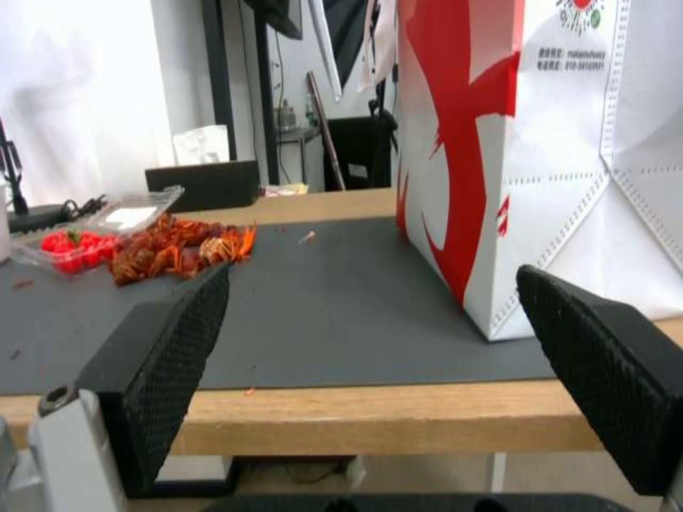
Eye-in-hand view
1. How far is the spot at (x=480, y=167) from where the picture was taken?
Approximately 0.256 m.
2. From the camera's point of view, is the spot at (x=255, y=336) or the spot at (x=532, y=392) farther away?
The spot at (x=255, y=336).
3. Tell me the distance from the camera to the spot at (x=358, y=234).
Approximately 0.539 m.
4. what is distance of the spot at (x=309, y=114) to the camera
Approximately 2.618 m.
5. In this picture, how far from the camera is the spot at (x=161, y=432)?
Approximately 0.079 m.
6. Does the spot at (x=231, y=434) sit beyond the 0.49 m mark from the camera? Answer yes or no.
No.
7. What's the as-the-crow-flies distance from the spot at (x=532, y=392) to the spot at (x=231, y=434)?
Approximately 0.194 m.
